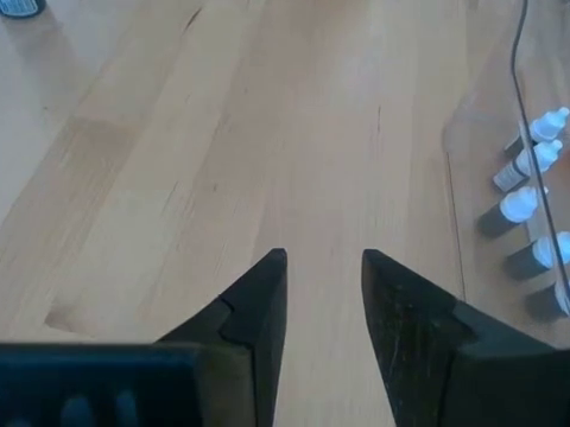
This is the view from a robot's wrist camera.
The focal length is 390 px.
Does pixel 169,318 lie farther from the camera than pixel 569,74? True or false?
false
How far does pixel 297,286 sit from pixel 342,129? Round it.
12 centimeters
the depth at pixel 467,152? Round it.
28 centimeters
Check whether the distance from the camera to pixel 431,268 is below 48 centimeters. True or false?
true
Estimate the extra distance from the camera to pixel 342,129 compared with pixel 297,286. Round it.
6 centimeters
What's the camera's distance to pixel 551,293? Round it.
23 centimeters
